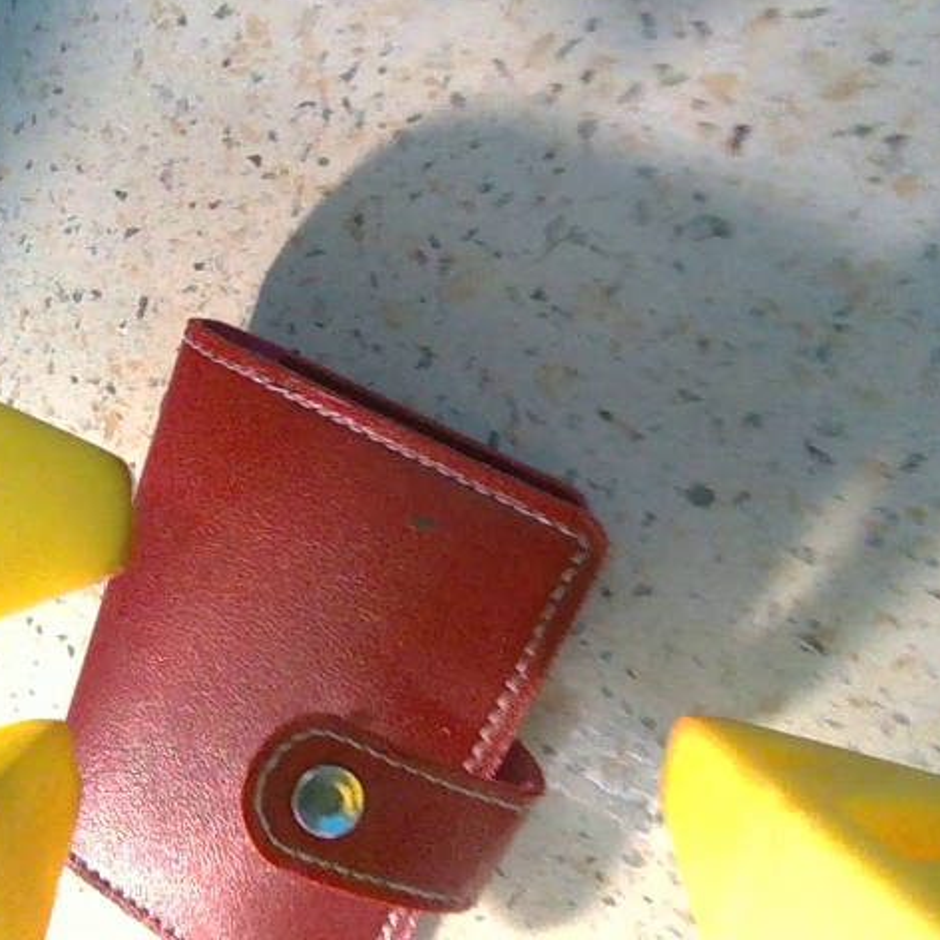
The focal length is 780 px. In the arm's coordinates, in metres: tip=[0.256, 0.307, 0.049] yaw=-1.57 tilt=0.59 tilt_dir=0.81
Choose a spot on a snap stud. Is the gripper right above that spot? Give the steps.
Snap stud: at (325, 797)
Spot straight below the gripper: (427, 706)
Error right in the picture ≈ -0.012 m
Error up in the picture ≈ -0.012 m
Picture right, in the arm's axes = (cos(yaw), sin(yaw)) = (cos(-1.57), sin(-1.57)) = (0.001, -1.000)
Picture up, in the arm's axes = (-sin(yaw), cos(yaw)) = (1.000, 0.001)
Move = error right × picture right + error up × picture up = -0.012 × (0.001, -1.000) + (-0.012) × (1.000, 0.001) = (-0.012, 0.012) m
Target = tip + move = (0.256, 0.307) + (-0.012, 0.012) = (0.244, 0.319) m
Length of the move = √((-0.012)² + 0.012²) = 0.017 m
Lined up (within 0.02 m)? 0.017 < 0.02, so yes
